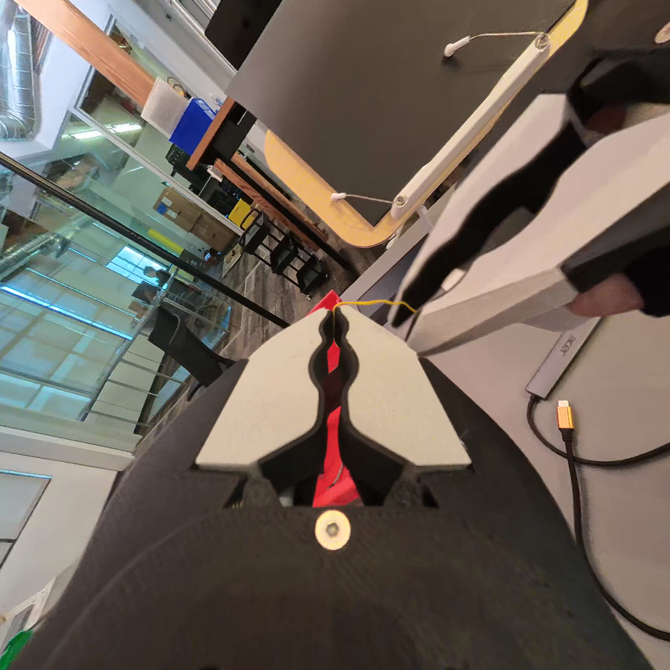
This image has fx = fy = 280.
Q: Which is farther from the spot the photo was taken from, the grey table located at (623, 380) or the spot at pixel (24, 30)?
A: The spot at pixel (24, 30) lies farther out.
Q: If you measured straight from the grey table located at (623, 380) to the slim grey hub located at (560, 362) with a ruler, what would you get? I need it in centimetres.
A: 4.7 centimetres or so.
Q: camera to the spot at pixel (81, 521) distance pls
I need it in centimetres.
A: Depth: 361.5 centimetres.
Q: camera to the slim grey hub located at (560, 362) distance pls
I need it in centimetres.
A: The camera is 28.7 centimetres from the slim grey hub located at (560, 362).
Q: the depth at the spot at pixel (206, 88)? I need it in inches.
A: Close to 115.9 inches.
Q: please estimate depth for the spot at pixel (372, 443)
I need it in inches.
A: I'd say 2.7 inches.
